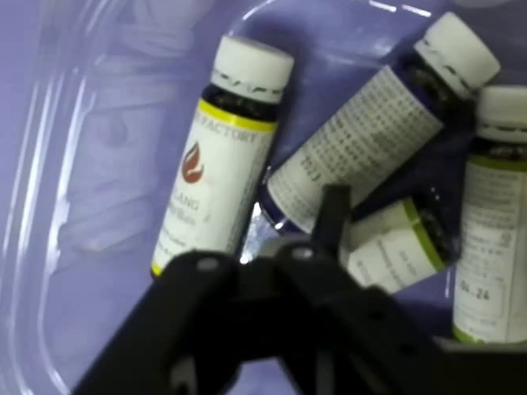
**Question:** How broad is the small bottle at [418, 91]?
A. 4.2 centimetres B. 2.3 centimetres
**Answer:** B

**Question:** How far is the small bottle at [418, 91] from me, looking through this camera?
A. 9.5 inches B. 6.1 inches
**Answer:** B

